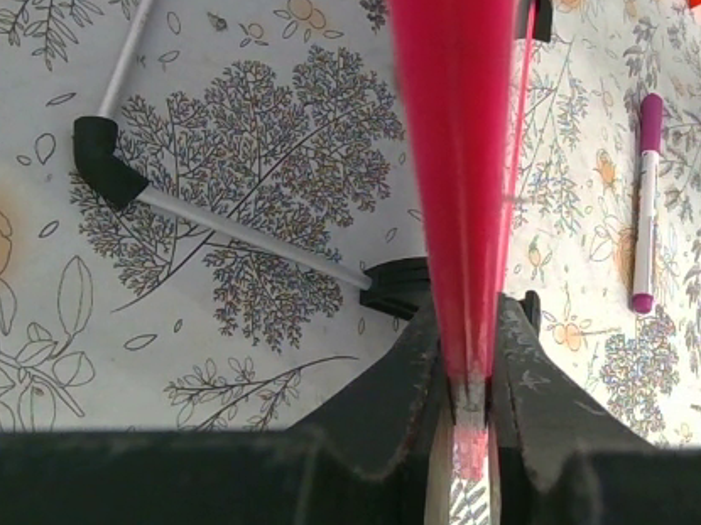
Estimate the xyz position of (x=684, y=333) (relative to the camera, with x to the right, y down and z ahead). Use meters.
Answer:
(0.190, 0.041, 0.389)

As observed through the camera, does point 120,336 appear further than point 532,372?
Yes

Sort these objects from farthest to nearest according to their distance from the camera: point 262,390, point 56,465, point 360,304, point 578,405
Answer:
point 360,304
point 262,390
point 578,405
point 56,465

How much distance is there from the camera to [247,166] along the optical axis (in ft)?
0.789

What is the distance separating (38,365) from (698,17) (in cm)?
50.8

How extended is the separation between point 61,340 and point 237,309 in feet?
0.161

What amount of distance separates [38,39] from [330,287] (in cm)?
11.1

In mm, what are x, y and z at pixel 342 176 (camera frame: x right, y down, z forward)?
(-2, -31, 263)

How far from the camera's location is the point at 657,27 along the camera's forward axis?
0.458 meters

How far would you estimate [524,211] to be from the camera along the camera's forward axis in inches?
12.69

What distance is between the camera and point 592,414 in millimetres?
86

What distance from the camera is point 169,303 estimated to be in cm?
21.6

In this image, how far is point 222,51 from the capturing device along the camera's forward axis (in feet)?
0.800

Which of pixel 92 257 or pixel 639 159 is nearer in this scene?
pixel 92 257

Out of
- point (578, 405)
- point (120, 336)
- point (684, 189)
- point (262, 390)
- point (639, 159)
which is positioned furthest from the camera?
point (684, 189)

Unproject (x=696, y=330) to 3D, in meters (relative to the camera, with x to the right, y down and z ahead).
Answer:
(0.202, 0.040, 0.399)

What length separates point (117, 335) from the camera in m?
0.206

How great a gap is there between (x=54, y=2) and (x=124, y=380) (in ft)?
0.349

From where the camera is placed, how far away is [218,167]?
9.22 inches

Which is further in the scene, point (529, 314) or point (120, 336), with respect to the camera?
point (529, 314)

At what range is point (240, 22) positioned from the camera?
0.251 metres

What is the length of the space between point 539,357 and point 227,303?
0.445ft

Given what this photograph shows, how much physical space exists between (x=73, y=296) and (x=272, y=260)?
0.060 meters
